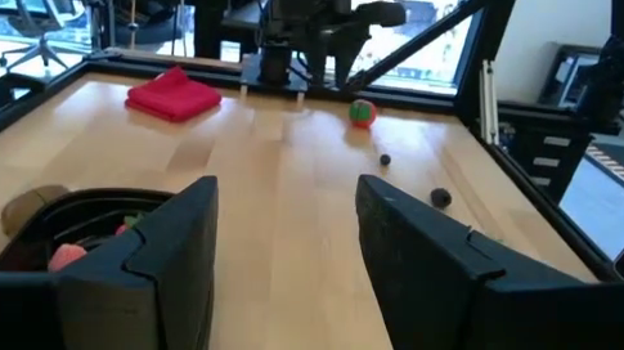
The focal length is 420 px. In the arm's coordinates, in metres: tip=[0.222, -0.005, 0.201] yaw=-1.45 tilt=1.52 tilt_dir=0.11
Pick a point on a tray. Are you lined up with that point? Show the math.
Tray: at (68, 237)
Going straight down, the gripper lands: below the picture
Error right in the picture ≈ -0.155 m
Error up in the picture ≈ 0.209 m
Picture right, in the arm's axes = (cos(yaw), sin(yaw)) = (cos(-1.45), sin(-1.45)) = (0.121, -0.993)
Picture up, in the arm's axes = (-sin(yaw), cos(yaw)) = (0.993, 0.121)
Move = error right × picture right + error up × picture up = -0.155 × (0.121, -0.993) + 0.209 × (0.993, 0.121) = (0.189, 0.179) m
New position = tip + move = (0.222, -0.005) + (0.189, 0.179) = (0.411, 0.174) m
Length of the move = √(0.189² + 0.179²) = 0.260 m
Lined up (within 0.02 m)? 0.260 ≥ 0.02, so no
